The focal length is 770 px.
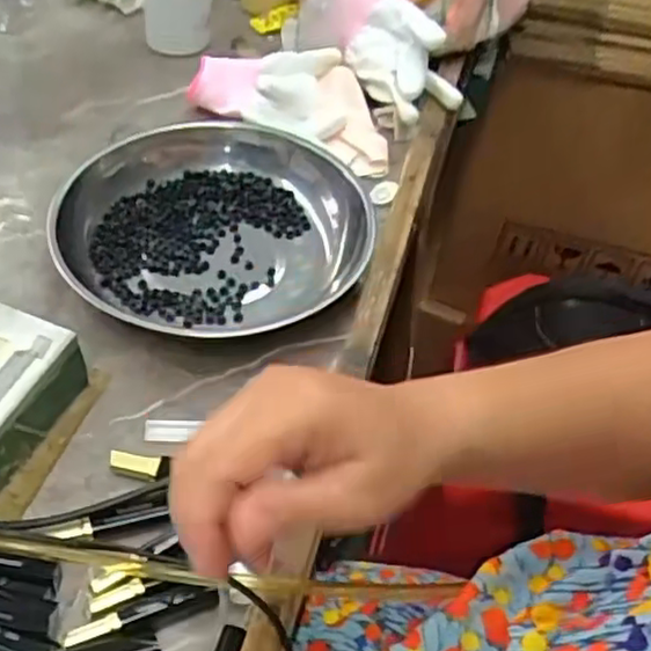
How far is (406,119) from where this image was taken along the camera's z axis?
686 millimetres

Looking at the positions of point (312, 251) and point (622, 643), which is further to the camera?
point (312, 251)

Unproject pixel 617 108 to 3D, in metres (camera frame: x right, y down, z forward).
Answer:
(0.289, -0.213, 0.885)

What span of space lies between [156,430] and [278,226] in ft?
0.693

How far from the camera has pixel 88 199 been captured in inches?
23.19

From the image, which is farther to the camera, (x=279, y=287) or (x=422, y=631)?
(x=279, y=287)

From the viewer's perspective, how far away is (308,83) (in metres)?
0.702

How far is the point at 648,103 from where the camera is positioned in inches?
35.23

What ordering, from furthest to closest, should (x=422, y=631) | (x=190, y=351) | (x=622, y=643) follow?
(x=190, y=351) → (x=422, y=631) → (x=622, y=643)

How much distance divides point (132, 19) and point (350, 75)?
0.234 metres

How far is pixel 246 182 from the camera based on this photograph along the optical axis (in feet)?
2.091

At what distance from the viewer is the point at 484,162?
881 mm

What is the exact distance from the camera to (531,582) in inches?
17.67

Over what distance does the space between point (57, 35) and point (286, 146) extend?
340 mm

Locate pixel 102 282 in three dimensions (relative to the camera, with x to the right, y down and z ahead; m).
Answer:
(-0.164, -0.030, 0.553)

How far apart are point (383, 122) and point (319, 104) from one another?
6.0cm

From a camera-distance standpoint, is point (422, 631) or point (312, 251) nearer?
point (422, 631)

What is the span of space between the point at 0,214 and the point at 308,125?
0.863 ft

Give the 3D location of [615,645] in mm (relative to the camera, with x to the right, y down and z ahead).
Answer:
(97, 110, 268)

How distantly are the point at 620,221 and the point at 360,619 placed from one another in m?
0.678

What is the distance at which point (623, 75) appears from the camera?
782mm

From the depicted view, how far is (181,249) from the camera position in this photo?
1.916 ft

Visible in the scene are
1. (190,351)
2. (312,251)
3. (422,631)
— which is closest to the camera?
(422,631)
